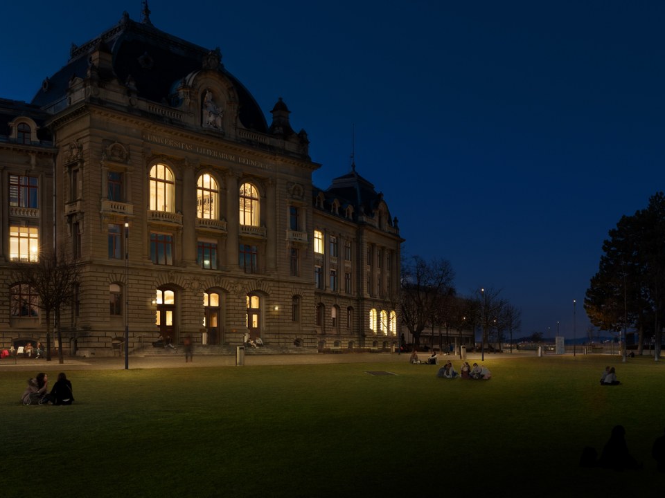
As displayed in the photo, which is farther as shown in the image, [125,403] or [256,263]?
[256,263]

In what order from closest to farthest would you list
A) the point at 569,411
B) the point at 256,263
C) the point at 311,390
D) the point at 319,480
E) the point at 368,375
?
the point at 319,480
the point at 569,411
the point at 311,390
the point at 368,375
the point at 256,263

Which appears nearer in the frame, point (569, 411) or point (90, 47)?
point (569, 411)

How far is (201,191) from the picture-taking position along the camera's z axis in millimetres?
71358

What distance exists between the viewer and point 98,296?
2424 inches

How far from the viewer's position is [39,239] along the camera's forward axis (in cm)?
6498

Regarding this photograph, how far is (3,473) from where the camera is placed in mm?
13228

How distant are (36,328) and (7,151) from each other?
49.6 feet

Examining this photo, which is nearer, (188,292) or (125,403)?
(125,403)

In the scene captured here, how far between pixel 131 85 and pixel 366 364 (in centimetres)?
3169

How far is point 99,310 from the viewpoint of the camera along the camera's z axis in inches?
2414

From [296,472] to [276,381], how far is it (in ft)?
75.1

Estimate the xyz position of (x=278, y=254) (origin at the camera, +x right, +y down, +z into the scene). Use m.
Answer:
(-5.63, 0.54, 77.41)

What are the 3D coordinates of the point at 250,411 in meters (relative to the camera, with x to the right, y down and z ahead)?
(-2.47, 4.91, 22.47)

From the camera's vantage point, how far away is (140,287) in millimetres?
64634

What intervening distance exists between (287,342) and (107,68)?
3166cm

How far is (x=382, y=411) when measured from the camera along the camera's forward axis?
22770 mm

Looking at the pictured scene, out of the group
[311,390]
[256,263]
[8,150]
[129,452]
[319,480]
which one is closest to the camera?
[319,480]

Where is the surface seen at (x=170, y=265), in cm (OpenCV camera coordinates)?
(-1469, 154, 6788)

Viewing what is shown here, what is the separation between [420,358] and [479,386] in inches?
1411

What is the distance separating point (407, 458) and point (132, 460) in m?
5.30

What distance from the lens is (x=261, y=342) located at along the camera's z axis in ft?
239

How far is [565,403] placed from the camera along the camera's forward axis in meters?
25.6
